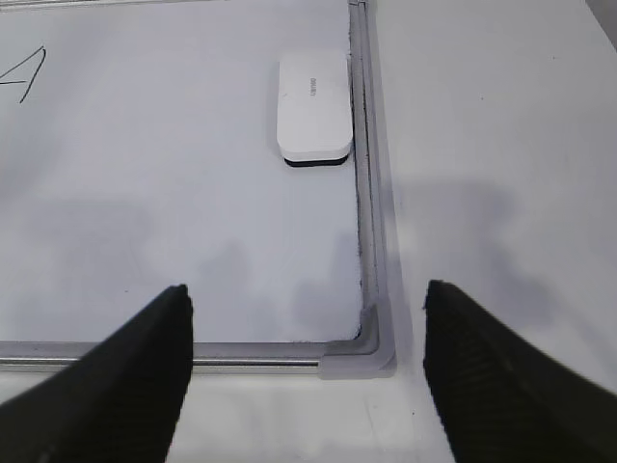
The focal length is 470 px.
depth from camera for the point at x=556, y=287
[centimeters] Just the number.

32.3

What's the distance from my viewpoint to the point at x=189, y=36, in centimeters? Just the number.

51.7

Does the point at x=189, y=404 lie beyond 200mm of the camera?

yep

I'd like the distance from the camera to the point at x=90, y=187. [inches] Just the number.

15.6

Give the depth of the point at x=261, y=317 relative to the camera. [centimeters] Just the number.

31.8

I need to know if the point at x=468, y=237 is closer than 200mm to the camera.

nope

